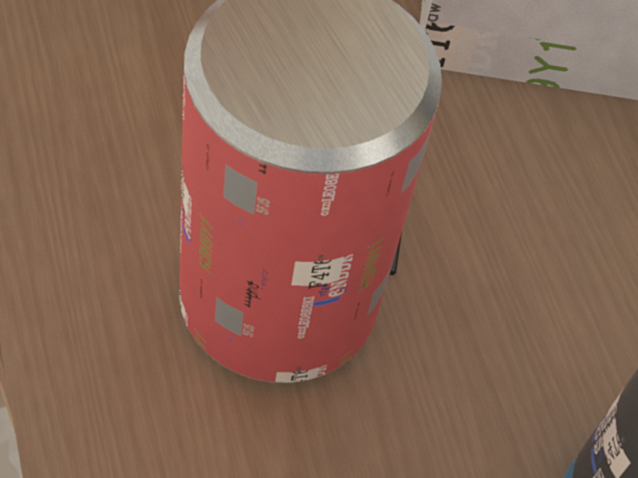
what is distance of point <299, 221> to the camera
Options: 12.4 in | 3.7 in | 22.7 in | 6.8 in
12.4 in
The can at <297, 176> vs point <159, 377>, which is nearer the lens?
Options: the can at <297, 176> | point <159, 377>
the can at <297, 176>
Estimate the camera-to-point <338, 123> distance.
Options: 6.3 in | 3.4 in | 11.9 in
11.9 in
